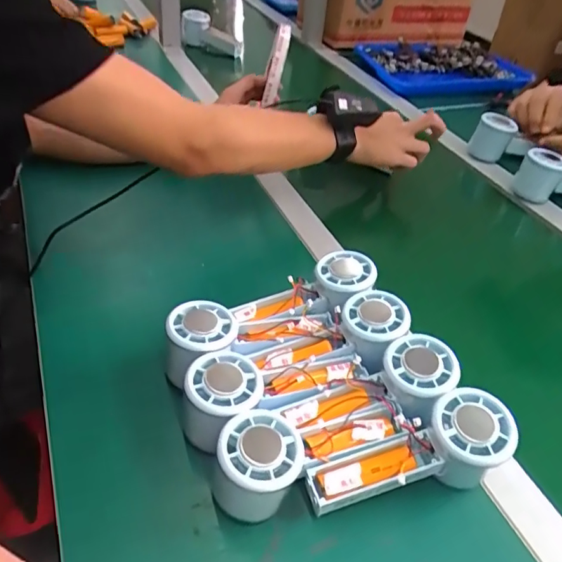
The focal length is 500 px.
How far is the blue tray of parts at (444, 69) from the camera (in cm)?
103.3
